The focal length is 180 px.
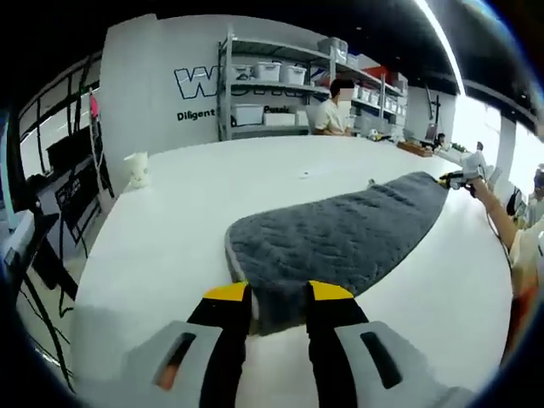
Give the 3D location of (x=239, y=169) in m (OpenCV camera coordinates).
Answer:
(-0.099, -0.093, 0.483)

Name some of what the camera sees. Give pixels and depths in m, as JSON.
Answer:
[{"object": "white table", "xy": [188, 212], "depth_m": 0.288}]

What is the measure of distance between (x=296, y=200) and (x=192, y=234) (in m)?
0.192

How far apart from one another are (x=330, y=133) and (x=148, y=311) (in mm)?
1980

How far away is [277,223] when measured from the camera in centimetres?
25.1

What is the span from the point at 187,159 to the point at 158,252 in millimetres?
490

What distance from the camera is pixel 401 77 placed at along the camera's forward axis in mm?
3290

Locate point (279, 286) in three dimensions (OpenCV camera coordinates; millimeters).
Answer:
(3, 76, 153)

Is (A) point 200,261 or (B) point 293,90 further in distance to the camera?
(B) point 293,90

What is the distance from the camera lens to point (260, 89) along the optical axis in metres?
2.318

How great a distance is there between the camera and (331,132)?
1.771 m

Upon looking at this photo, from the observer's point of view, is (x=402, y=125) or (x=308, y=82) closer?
(x=308, y=82)

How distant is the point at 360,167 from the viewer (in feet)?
1.781

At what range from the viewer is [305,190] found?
1.214 ft

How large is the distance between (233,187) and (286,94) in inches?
110.29

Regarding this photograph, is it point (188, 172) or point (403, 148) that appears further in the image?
point (403, 148)

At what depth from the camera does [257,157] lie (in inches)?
23.38

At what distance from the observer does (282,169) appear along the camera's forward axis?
484 millimetres
